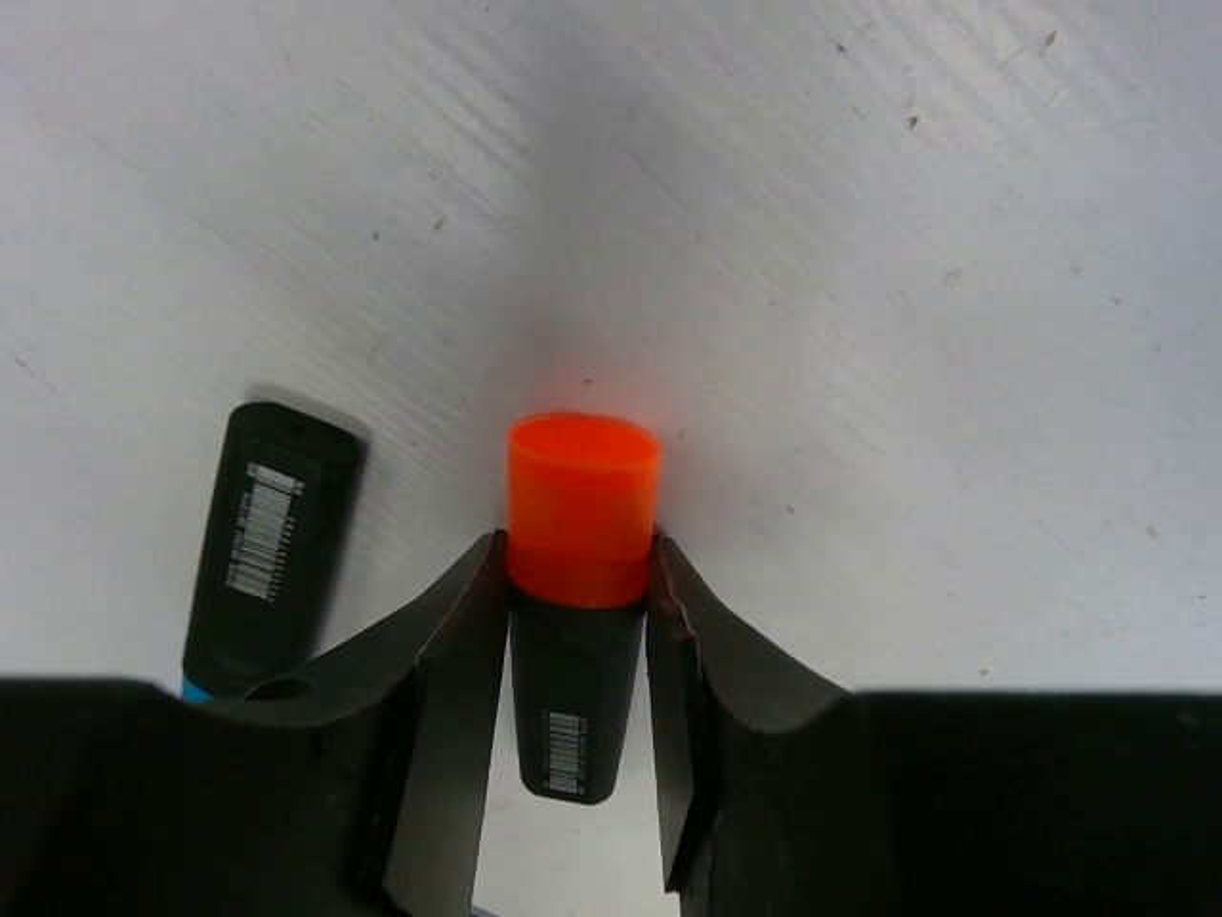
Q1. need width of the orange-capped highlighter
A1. 2 cm

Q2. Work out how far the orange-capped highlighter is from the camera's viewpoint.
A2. 12 cm

